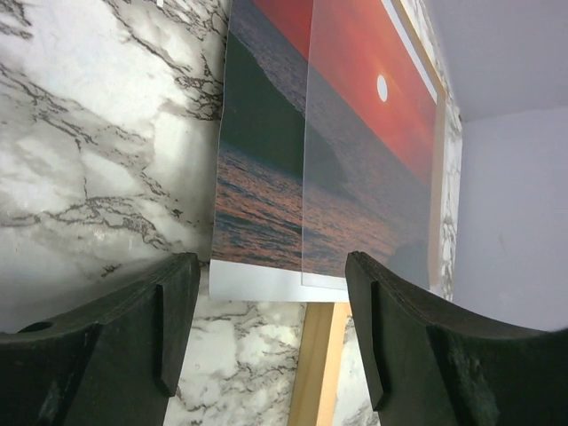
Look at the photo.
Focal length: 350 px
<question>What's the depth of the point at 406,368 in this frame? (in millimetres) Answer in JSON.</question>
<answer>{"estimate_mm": 78}</answer>
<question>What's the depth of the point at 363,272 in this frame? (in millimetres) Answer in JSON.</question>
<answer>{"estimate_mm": 119}</answer>
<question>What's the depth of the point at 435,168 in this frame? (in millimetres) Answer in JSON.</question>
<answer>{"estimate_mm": 503}</answer>
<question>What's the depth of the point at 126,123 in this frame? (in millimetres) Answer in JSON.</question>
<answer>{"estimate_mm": 132}</answer>
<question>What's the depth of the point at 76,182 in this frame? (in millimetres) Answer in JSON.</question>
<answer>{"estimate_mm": 118}</answer>
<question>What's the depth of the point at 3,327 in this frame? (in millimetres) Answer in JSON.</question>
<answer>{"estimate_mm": 102}</answer>
